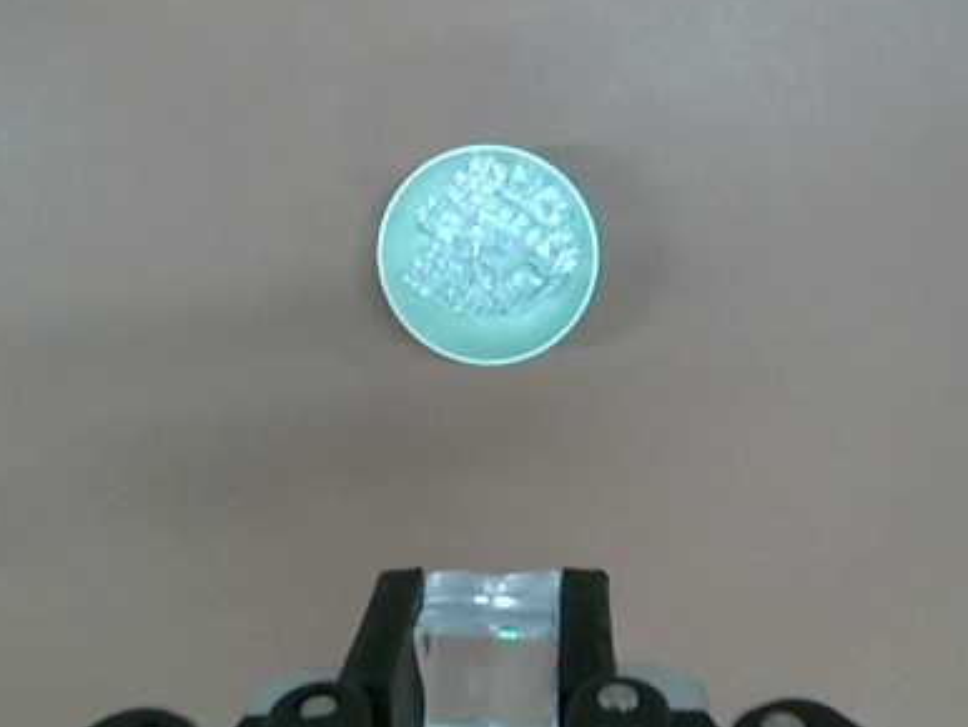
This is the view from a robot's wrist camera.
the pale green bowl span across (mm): 135
